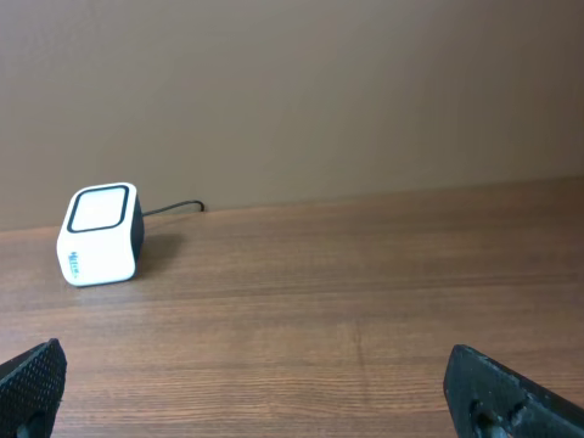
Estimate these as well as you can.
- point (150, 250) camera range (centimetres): 53.6
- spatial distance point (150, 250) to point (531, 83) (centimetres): 58.8
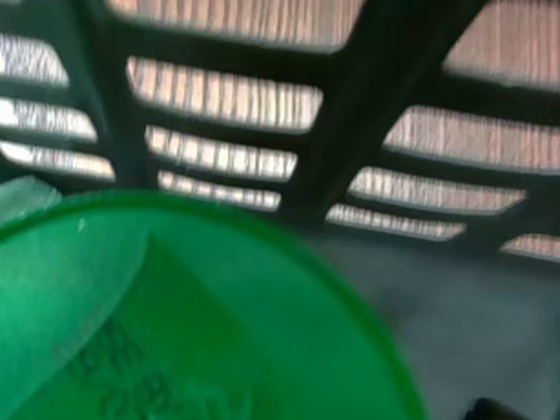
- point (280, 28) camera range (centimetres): 6.4
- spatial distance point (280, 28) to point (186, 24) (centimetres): 1.0
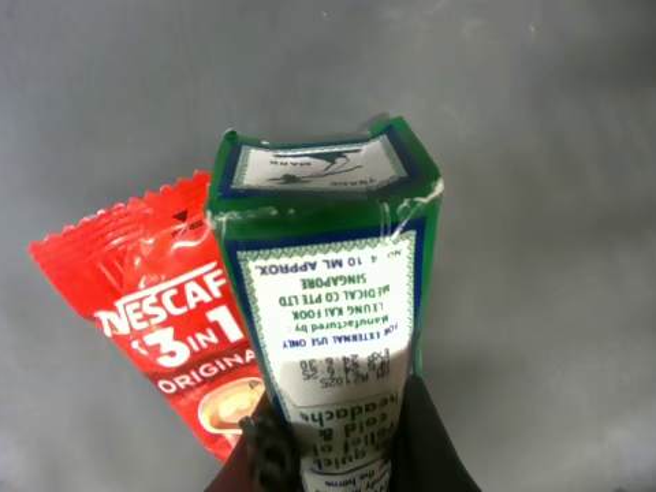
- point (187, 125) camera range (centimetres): 7.7
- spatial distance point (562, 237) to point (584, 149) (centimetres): 1.9
